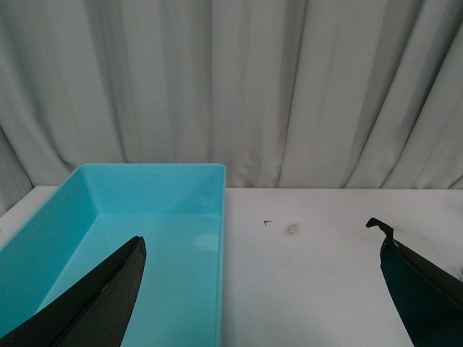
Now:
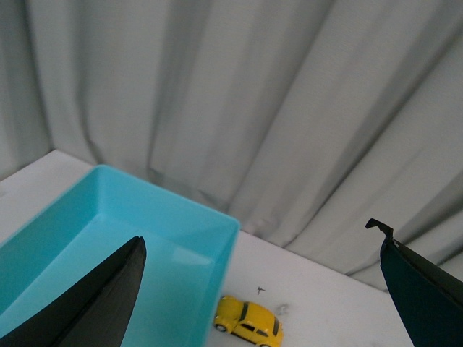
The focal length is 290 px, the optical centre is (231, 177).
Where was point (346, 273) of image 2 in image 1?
[340, 186]
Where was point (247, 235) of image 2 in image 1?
[239, 189]
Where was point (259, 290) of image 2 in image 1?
[265, 222]
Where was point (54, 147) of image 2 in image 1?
[35, 184]
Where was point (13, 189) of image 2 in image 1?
[9, 226]
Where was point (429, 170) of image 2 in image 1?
[355, 48]
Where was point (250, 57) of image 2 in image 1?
[170, 14]
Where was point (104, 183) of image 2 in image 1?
[90, 182]
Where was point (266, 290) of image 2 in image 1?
[272, 221]
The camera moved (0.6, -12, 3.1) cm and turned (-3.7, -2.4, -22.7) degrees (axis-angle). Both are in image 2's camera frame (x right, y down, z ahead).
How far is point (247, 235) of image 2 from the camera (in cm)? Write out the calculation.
Same point in image 1: (239, 189)
Lens distortion: small
Corrected for the turn = (239, 189) rotated by (3.7, 2.4, 22.7) degrees = (249, 175)
Shift in y = 175 - 235 = -60 px
Pixels from centre = 175 - 177 = -2 px
Depth = (focal length · move down - pixels from centre · move ahead) / shift = (290 · (-12) - (-2) · 3.1) / (-60) = (-3480 - (-6.2)) / (-60) = -3473.8 / (-60) = 57.9 cm
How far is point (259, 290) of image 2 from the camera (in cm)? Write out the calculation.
Same point in image 1: (265, 222)
Lens distortion: small
Corrected for the turn = (265, 222) rotated by (3.7, 2.4, 22.7) degrees = (260, 216)
Shift in y = 216 - 290 = -74 px
Pixels from centre = 216 - 177 = 39 px
Depth = (focal length · move down - pixels from centre · move ahead) / shift = (290 · (-12) - 39 · 3.1) / (-74) = (-3480 - 120.9) / (-74) = -3600.9 / (-74) = 48.7 cm
